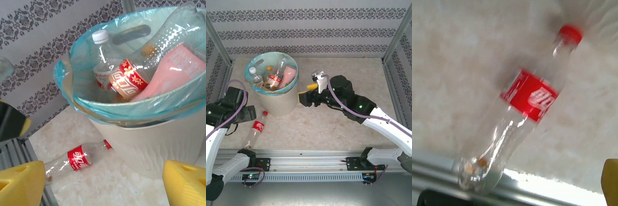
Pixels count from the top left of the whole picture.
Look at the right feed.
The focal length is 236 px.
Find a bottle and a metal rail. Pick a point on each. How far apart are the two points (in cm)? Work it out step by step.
Bottle: at (522, 108), depth: about 27.5 cm
Metal rail: at (567, 194), depth: about 32.9 cm
Gap across the image: about 14.4 cm
Depth gap = 32.9 - 27.5 = 5.4 cm
Distance = sqrt(gap across the image^2 + depth gap^2) = sqrt(14.4^2 + 5.4^2) = 15.4 cm
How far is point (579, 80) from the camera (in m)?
0.332
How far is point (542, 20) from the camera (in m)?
0.338
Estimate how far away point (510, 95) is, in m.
0.283
